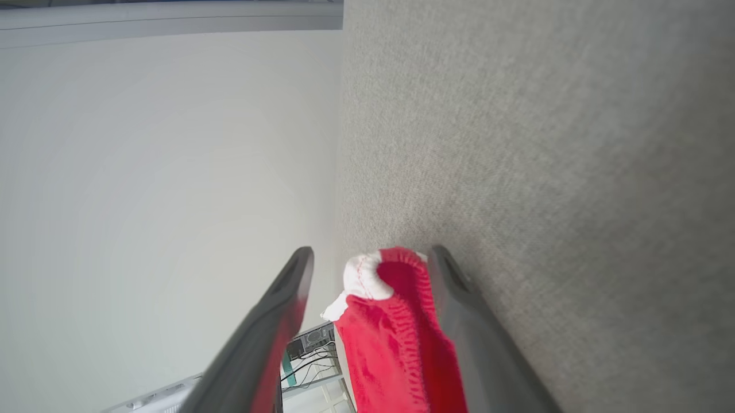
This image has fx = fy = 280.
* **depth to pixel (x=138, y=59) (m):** 0.359
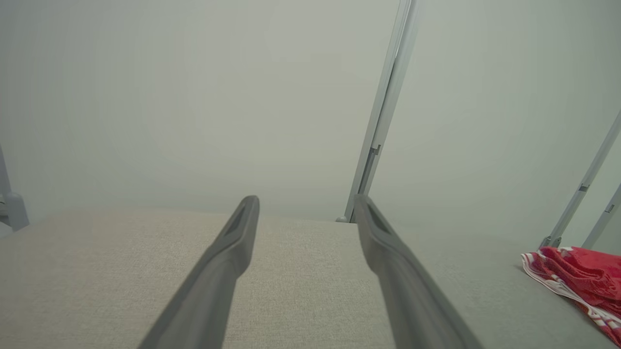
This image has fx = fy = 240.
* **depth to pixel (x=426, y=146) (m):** 0.779
